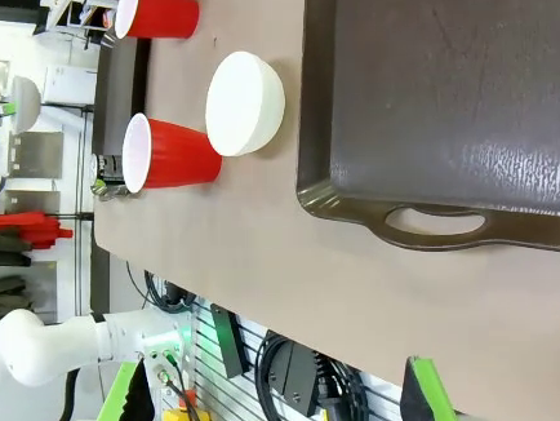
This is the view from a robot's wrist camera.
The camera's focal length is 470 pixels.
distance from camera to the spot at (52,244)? approximately 396.0 centimetres
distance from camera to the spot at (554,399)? approximately 25.2 centimetres
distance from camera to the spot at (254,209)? approximately 53.7 centimetres
